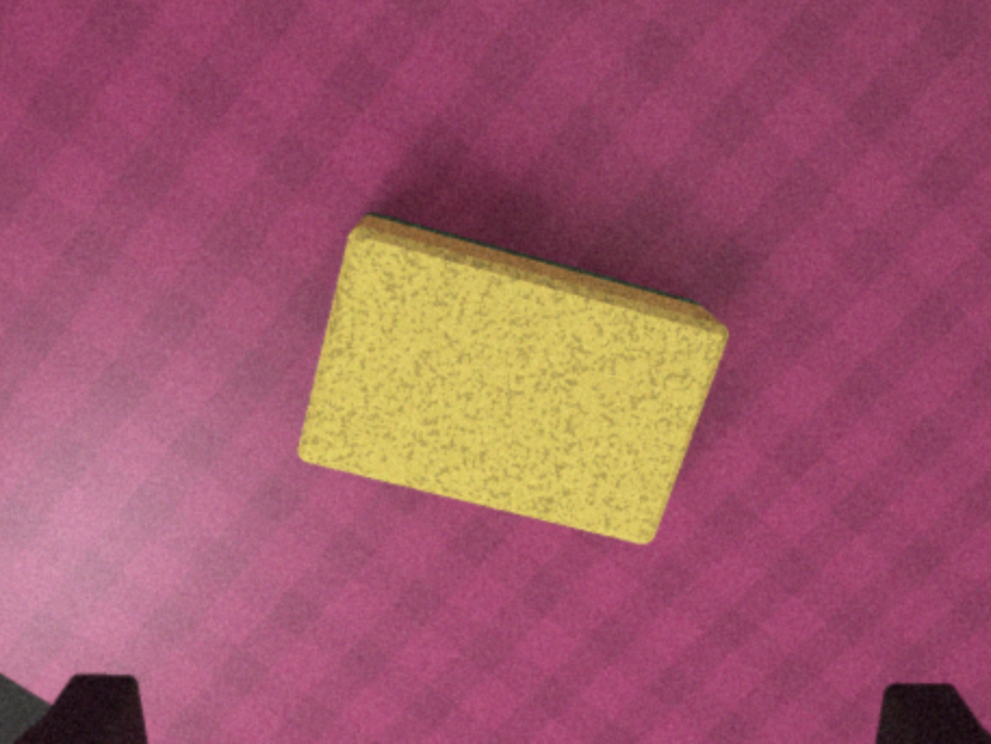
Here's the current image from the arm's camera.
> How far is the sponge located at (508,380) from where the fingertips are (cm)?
11.4
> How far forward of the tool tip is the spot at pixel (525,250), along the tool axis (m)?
0.143
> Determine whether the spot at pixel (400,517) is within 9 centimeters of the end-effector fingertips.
no
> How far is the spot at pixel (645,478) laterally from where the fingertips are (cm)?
right: 3.4
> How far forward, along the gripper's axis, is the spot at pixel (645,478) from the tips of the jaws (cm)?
11.4
